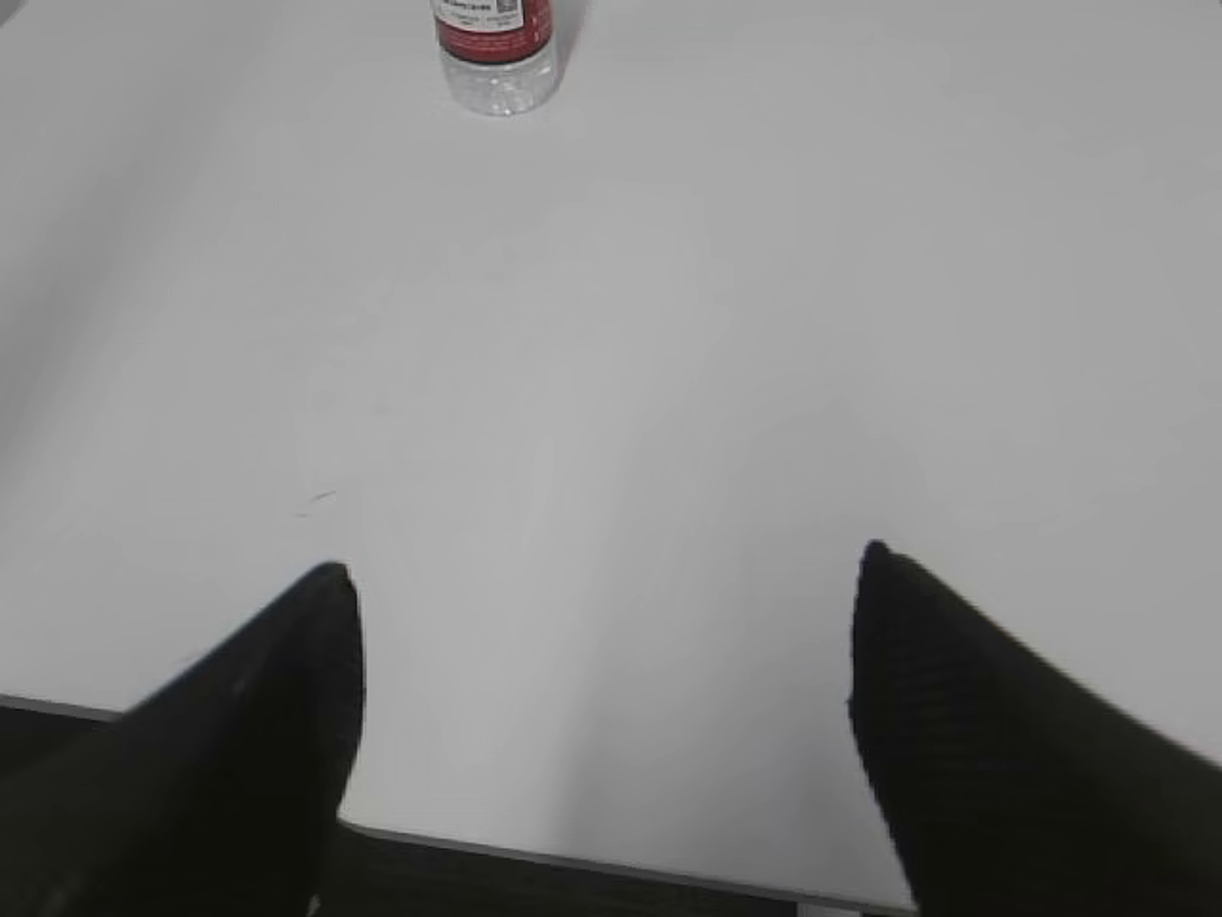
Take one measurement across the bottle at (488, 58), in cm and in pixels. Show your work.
Physical size ≈ 6.2 cm
Edge pixels: (442, 58), (556, 58)
Apparent size = 556 − 442 = 114 px
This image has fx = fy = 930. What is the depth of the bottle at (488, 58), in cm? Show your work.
Distance from the camera = focal length × physical size ÷ apparent size = 930 × 6.2 ÷ 114 = 50.6 cm
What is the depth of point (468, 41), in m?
0.487
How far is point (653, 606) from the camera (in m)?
0.357
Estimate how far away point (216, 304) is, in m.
0.447
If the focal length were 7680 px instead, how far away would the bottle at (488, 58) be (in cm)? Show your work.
Distance from the camera = focal length × physical size ÷ apparent size = 7680 × 6.2 ÷ 114 = 417.7 cm
